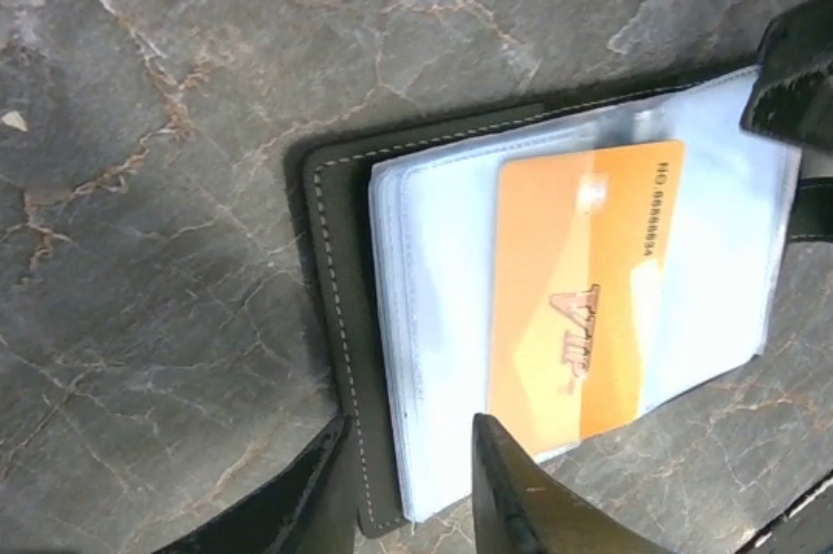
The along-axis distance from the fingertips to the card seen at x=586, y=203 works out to 4.8 centimeters.
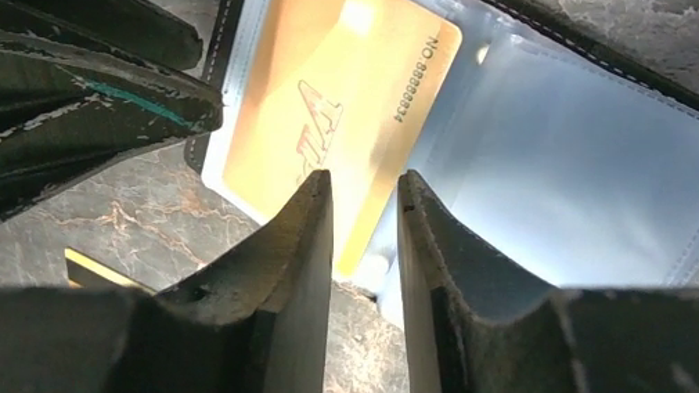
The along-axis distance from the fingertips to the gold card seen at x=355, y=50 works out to 3.0 centimeters.
